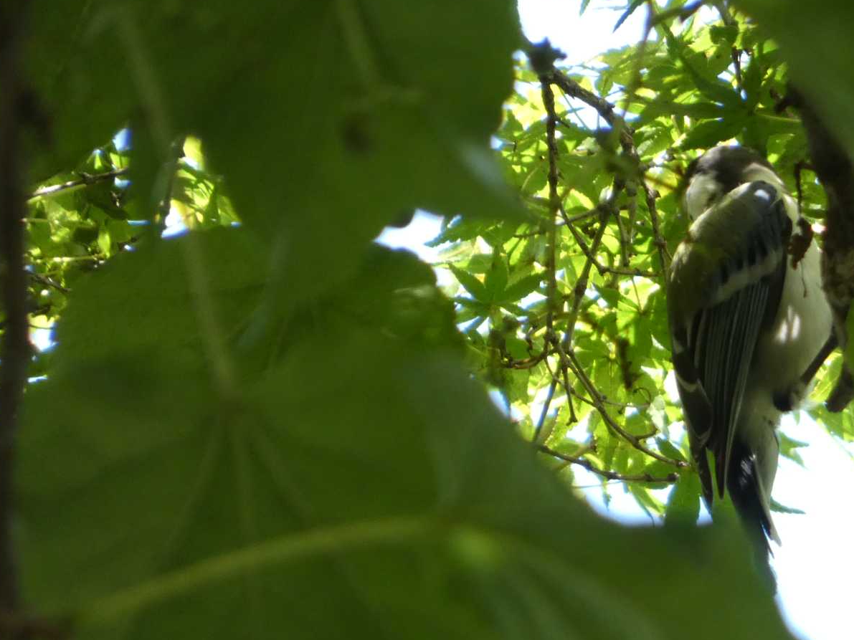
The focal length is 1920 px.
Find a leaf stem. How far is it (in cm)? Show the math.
Position in the image: (258, 562)
Edge pixels: (76, 615), (429, 518)
Apparent size = sqrt((429 - 76)**2 + (615 - 518)**2) = 366 px
Real size ~ 5.5 cm
Depth = focal length * real size / apparent size = 1920 * 5.5 / 366 = 28.9 cm
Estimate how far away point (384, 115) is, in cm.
30.7
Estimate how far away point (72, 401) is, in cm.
30.3
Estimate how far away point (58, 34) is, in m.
0.35
